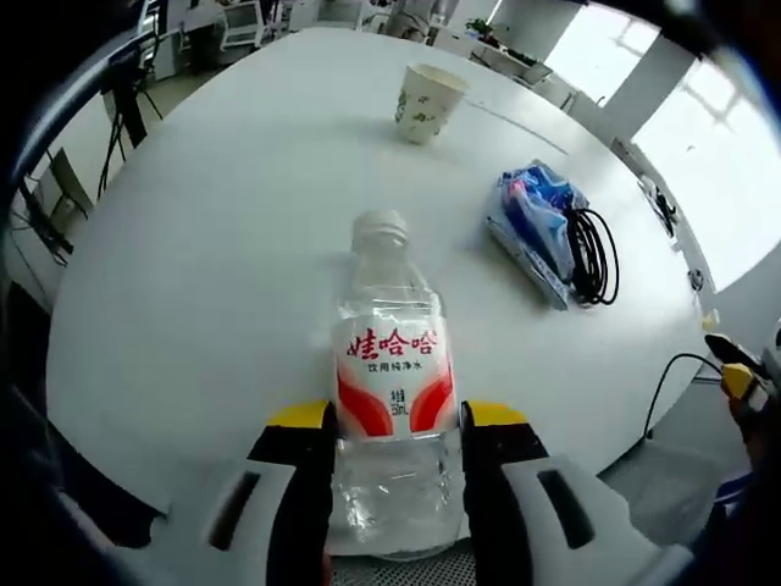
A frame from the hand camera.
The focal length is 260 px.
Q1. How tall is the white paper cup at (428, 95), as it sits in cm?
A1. 8.2 centimetres.

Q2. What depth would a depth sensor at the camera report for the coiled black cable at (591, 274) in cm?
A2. 24.0 centimetres.

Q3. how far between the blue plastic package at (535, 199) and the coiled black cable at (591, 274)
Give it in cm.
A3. 12.0 centimetres.

